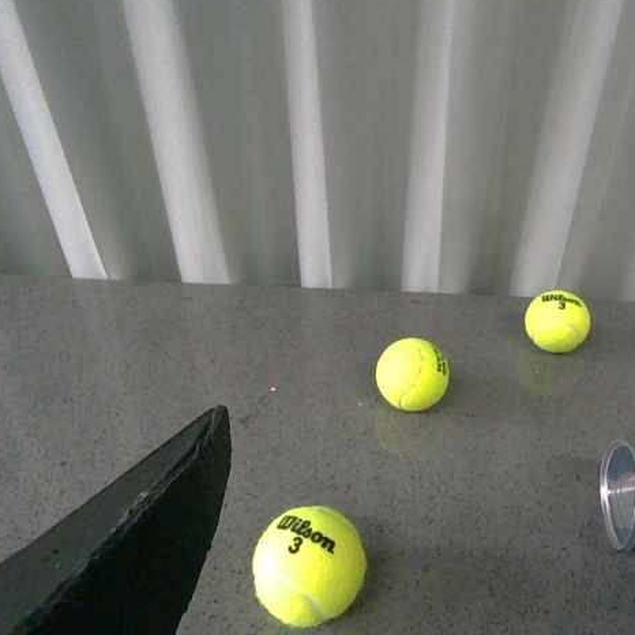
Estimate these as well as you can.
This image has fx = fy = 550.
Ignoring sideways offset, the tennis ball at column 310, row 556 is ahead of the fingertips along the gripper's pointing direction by 12 centimetres.
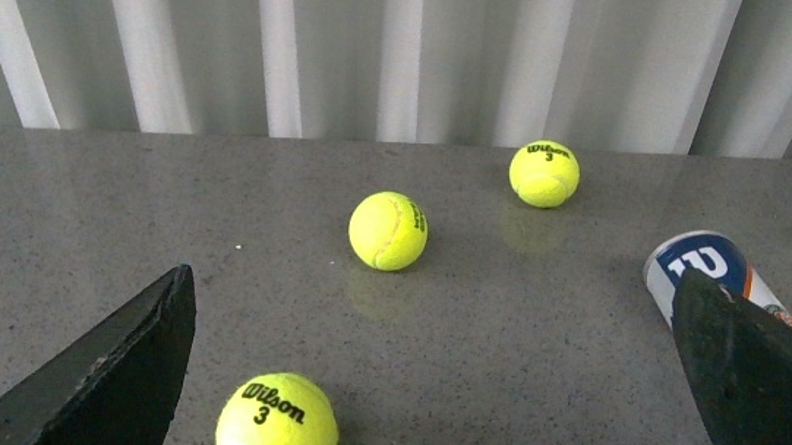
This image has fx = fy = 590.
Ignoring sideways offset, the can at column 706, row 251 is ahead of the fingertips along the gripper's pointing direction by 23 centimetres.
